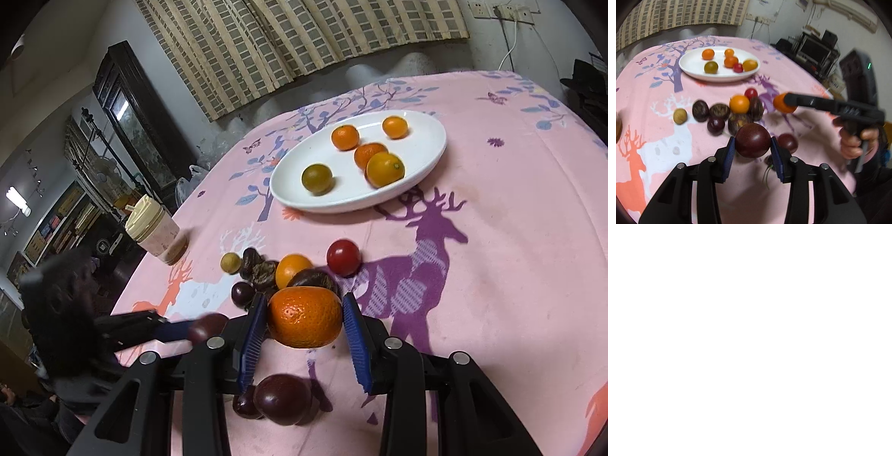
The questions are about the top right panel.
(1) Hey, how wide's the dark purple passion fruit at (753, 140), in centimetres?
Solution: 3.9
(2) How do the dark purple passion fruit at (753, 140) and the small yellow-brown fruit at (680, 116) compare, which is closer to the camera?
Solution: dark purple passion fruit
